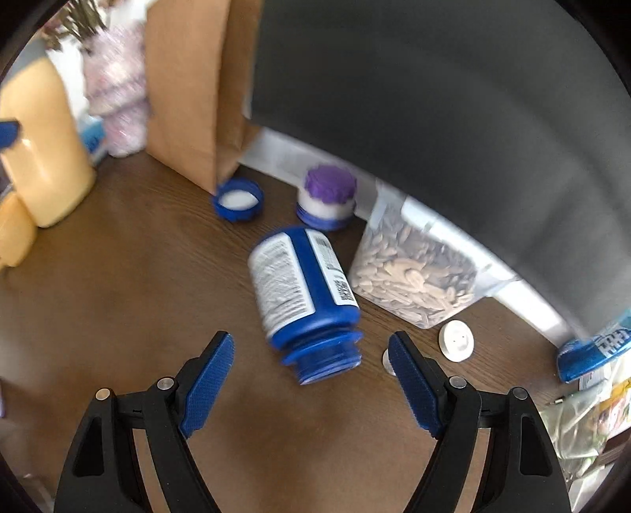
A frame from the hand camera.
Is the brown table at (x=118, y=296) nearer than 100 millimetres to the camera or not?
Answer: No
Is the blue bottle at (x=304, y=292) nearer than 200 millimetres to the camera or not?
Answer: Yes
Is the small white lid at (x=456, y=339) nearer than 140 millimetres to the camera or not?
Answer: No
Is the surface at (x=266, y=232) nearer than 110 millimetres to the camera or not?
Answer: No
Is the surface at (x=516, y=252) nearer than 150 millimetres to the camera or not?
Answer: Yes
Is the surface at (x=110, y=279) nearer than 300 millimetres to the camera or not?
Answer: Yes
